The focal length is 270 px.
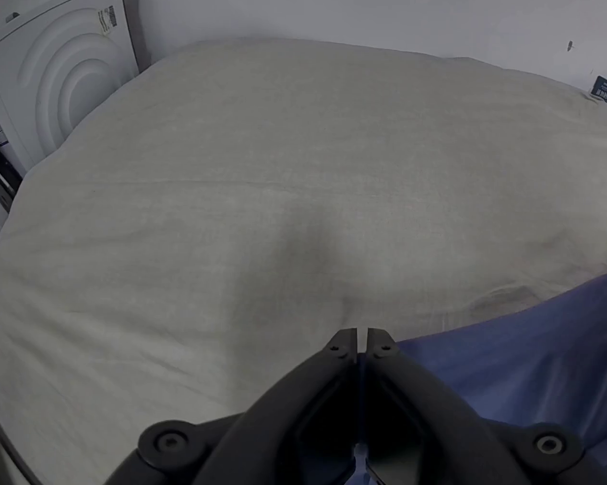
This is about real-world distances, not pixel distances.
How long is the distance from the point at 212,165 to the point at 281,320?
0.717 ft

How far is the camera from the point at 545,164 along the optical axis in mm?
310

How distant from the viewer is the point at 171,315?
0.233 meters

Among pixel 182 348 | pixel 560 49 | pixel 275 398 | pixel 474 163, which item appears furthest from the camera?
pixel 560 49

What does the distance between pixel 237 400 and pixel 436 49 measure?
1.003m

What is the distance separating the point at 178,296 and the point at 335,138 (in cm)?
27.4

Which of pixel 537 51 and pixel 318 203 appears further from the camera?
pixel 537 51

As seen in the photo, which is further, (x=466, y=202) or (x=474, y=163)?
(x=474, y=163)

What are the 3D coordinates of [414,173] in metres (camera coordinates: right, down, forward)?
(0.136, -0.085, 0.308)

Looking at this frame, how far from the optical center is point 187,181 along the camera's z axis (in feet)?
1.057

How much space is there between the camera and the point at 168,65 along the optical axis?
2.005ft

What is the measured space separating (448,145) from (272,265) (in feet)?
0.980

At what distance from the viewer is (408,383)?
0.070 meters

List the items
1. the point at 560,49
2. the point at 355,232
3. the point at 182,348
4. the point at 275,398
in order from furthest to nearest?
the point at 560,49 → the point at 355,232 → the point at 182,348 → the point at 275,398

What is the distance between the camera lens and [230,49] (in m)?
0.645

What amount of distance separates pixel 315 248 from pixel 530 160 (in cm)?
37.9

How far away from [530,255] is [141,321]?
1.348 ft

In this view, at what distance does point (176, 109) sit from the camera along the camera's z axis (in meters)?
0.436

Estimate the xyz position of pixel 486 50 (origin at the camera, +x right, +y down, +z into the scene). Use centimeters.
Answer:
(58.5, -64.5, 60.4)

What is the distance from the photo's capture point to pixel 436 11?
555 mm

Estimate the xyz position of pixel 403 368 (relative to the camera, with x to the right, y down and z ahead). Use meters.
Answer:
(0.030, 0.042, 0.078)

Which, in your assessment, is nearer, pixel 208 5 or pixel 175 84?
pixel 175 84

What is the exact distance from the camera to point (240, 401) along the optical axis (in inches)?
7.58
